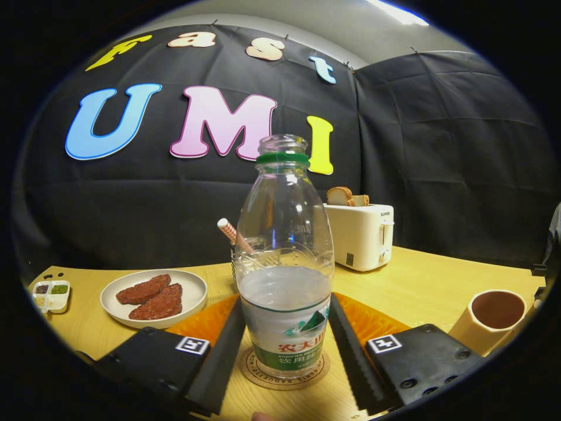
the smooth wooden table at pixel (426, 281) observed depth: 27.7 centimeters
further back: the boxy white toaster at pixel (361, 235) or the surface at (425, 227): The surface at (425, 227)
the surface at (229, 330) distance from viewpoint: 8.6 centimeters
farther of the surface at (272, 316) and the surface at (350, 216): The surface at (350, 216)
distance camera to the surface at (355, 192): 89.8 centimeters
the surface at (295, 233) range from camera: 9.7 centimeters
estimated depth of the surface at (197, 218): 47.9 centimeters
